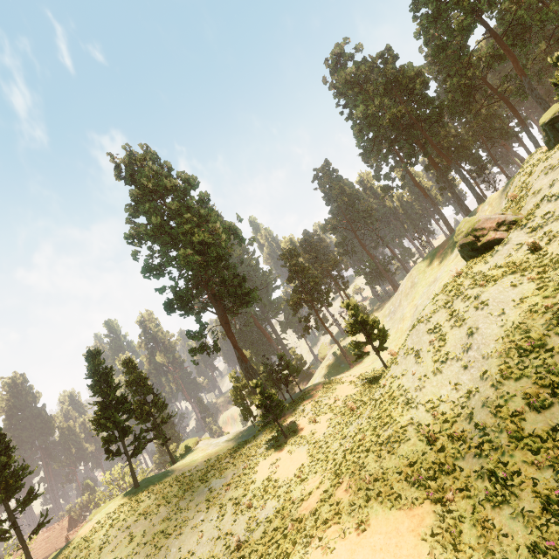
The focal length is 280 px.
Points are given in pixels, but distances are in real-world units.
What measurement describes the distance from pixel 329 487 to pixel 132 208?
3774cm

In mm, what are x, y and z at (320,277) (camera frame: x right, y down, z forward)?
(7129, -383, 49062)

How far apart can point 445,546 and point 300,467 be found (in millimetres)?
13815

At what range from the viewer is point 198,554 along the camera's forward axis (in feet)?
63.2

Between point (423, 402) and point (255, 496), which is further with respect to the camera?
point (255, 496)

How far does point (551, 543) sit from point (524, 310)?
8.58 meters

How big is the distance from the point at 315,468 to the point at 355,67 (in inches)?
2522

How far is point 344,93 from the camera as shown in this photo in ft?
182

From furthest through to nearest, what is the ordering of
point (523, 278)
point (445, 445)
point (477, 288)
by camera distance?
point (477, 288)
point (523, 278)
point (445, 445)

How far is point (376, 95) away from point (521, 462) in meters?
57.2

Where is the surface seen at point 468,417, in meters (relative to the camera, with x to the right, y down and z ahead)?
(7.93, 5.80, 11.72)

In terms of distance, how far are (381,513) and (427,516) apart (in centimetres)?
202

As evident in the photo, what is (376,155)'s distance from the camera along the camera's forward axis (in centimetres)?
6184

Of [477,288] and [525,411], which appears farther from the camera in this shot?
[477,288]

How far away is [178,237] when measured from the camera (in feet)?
122

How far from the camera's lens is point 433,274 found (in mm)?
45188

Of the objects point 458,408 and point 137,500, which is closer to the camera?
point 458,408

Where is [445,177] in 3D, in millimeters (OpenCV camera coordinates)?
(28906, -17771, 48812)

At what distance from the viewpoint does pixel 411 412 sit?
14617 millimetres

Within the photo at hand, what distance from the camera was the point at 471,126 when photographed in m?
57.5

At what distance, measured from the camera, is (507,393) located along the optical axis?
10594 millimetres

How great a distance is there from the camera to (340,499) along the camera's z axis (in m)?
13.5

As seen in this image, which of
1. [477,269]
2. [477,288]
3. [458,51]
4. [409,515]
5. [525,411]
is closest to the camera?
[525,411]
